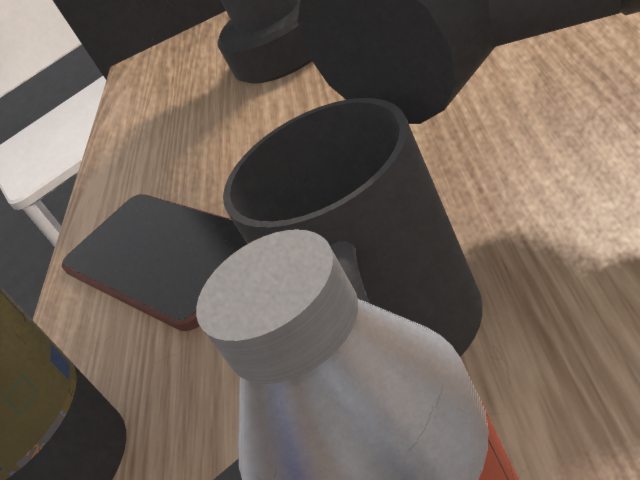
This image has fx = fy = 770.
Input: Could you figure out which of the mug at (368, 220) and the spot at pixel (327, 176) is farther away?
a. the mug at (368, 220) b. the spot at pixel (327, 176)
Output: b
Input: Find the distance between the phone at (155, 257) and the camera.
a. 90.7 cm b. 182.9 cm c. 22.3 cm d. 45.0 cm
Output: d
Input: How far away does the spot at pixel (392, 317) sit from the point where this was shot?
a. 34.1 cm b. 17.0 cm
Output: b
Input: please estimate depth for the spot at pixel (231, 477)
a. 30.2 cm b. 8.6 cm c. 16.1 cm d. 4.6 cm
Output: a
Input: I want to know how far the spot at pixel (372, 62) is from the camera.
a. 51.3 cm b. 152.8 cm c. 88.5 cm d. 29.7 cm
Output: d
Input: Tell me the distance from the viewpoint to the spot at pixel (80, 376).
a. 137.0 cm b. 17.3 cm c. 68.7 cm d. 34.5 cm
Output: d
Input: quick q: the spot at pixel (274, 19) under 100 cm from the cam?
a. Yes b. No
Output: a
